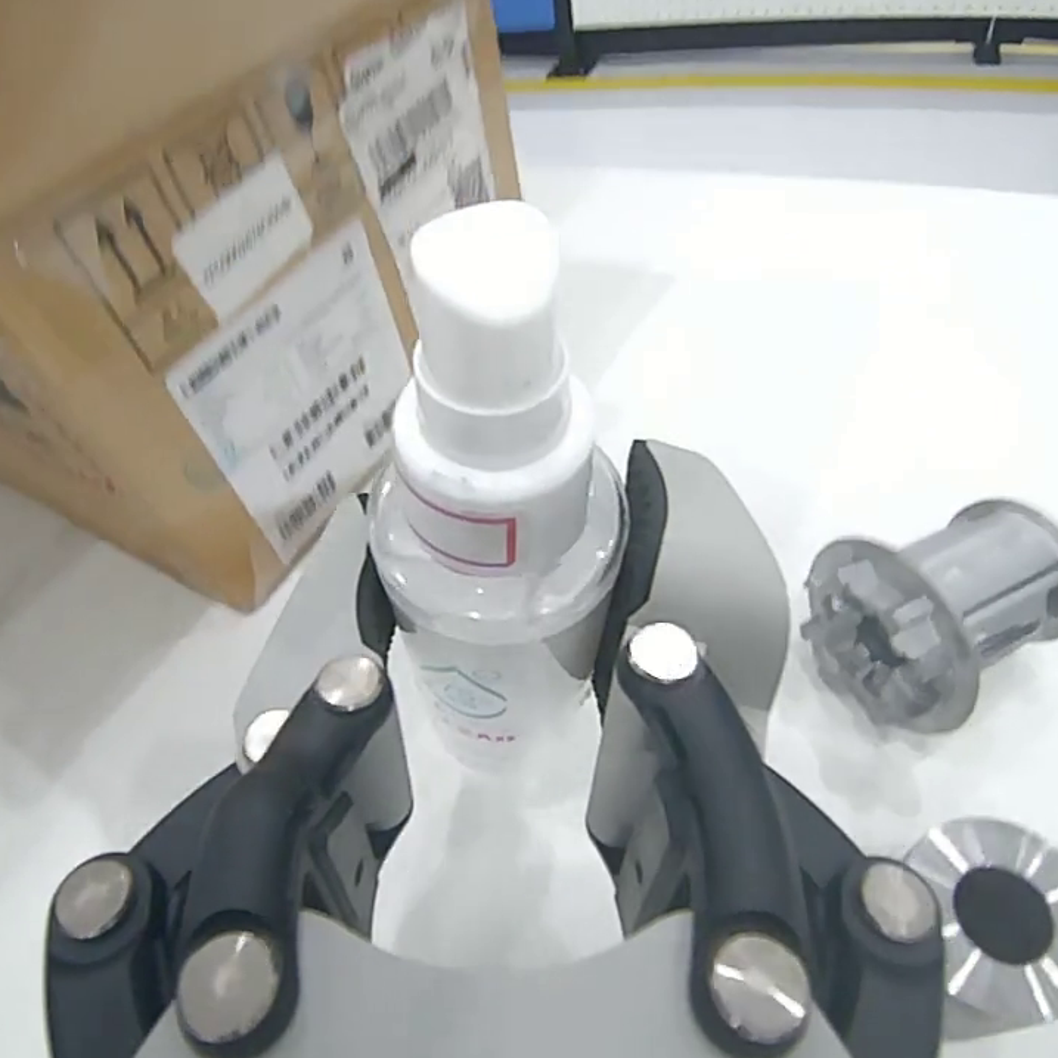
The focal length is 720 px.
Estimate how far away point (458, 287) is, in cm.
6.8
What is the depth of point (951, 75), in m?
1.821
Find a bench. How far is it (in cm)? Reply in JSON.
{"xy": [933, 323], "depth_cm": 33.0}
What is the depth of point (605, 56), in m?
2.240
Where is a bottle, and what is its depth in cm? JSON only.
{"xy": [493, 428], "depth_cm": 7.8}
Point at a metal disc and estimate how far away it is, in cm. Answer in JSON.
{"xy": [1007, 922], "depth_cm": 13.6}
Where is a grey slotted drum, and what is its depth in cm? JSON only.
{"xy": [939, 614], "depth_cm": 18.4}
